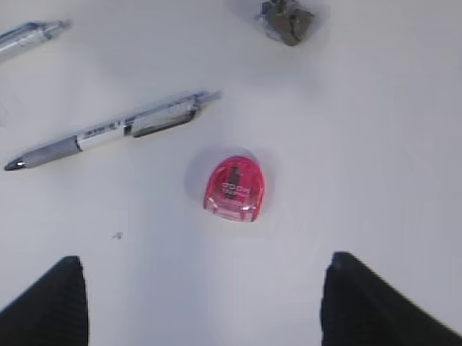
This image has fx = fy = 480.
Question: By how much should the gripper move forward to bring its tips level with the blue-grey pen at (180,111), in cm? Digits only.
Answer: 20.0

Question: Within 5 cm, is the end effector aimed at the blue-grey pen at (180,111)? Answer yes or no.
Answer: yes

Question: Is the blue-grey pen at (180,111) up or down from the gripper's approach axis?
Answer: down

